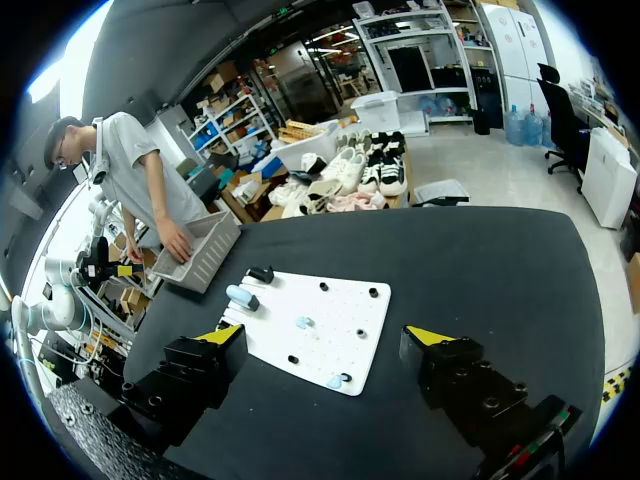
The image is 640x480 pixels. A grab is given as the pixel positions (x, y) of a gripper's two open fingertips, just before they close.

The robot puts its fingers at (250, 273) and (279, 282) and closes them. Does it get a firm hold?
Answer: Yes

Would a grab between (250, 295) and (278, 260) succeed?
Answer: No

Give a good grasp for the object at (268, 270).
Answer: [[265, 291], [280, 265]]

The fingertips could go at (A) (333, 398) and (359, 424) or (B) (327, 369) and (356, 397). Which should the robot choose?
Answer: B

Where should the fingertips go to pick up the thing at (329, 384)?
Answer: [[331, 373], [355, 391]]

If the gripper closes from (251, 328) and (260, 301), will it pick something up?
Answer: No

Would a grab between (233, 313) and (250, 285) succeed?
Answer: Yes

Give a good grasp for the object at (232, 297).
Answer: [[240, 311], [251, 290]]

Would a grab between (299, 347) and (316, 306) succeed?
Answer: Yes

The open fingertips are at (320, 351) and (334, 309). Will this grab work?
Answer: No

